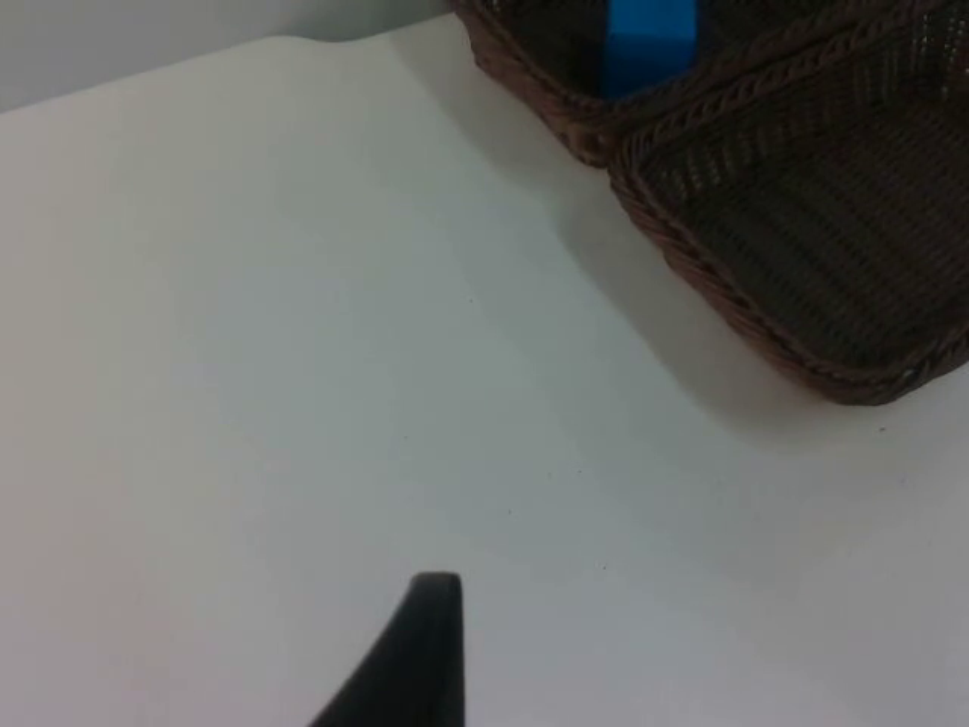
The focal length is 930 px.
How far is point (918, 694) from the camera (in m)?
0.40
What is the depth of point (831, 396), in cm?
40.6
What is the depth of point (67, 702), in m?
0.40
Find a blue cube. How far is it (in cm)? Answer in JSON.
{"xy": [651, 43], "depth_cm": 52.6}
